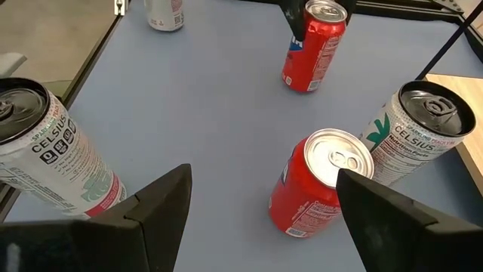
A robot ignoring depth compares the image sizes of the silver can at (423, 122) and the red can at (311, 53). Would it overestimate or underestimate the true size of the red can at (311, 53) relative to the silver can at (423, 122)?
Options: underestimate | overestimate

underestimate

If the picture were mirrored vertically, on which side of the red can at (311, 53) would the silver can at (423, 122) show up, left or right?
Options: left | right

right

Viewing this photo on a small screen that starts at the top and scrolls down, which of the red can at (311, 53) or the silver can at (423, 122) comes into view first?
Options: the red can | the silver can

the red can

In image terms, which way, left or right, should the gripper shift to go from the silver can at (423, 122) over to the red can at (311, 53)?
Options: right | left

left

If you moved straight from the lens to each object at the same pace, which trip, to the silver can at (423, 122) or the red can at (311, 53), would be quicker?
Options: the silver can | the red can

the silver can

